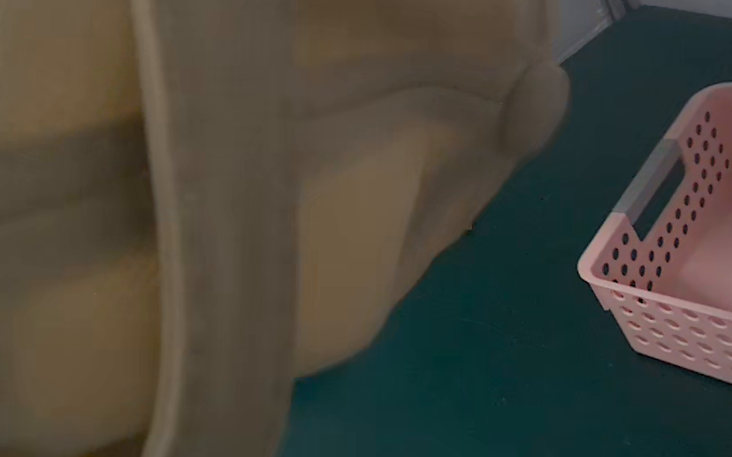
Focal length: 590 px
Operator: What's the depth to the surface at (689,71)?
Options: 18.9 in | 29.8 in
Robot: 29.8 in
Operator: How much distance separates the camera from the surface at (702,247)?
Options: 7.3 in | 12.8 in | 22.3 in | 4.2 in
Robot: 22.3 in
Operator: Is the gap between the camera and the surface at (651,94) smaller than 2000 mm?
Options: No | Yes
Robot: Yes
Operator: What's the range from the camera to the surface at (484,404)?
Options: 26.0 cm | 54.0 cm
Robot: 54.0 cm
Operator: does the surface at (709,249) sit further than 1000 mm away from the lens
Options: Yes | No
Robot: No
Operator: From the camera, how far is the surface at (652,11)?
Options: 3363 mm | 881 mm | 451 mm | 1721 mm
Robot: 881 mm
